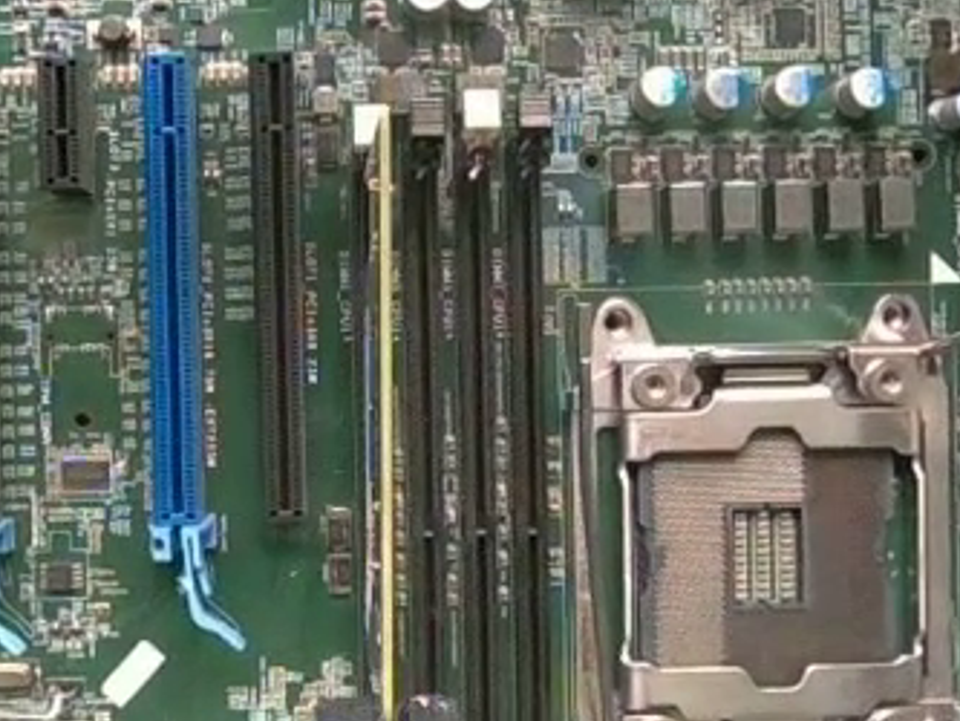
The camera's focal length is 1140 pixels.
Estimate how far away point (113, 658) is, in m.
0.227
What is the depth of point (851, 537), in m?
0.225
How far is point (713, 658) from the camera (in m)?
0.224
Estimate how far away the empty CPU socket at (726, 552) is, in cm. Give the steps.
Real span ≈ 7.7 cm
Edge pixels: (582, 557), (953, 546)
Span in pixels = √((953 − 582)² + (557 − 546)²) = 371 px
Distance from the camera = focal length × real span ÷ span in pixels = 1140 × 7.7 ÷ 371 = 23.7 cm
